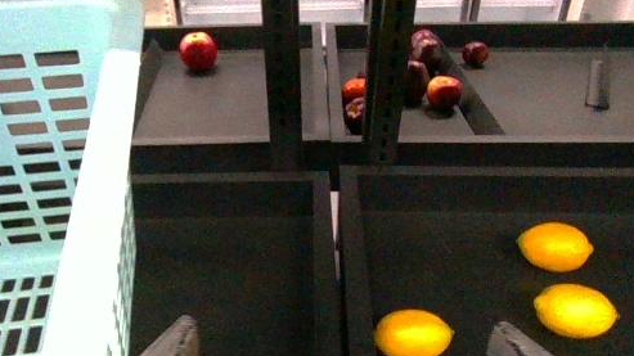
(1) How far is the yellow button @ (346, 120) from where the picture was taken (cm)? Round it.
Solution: can't see any yellow button
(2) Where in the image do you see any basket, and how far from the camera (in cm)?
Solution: (5, 231), 39 cm
